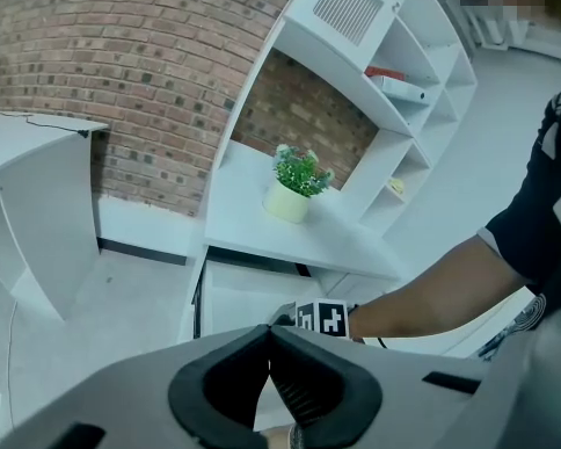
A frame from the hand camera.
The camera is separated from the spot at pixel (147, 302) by 73 cm.
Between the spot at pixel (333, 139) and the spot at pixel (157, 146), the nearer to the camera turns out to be the spot at pixel (157, 146).
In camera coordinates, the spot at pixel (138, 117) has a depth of 58 cm.
